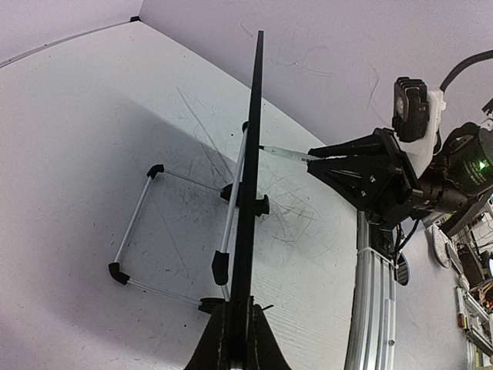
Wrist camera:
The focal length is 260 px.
What is the separation between the fingertips and the white marker? No need to be exact. -> approx. 180 mm
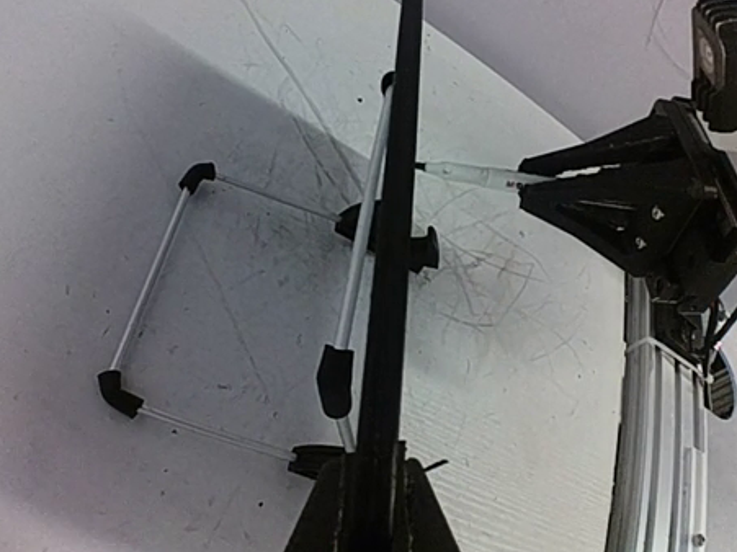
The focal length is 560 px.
What is the separation between the fingertips and the white marker? No need to be exact. -> approx. 178 mm
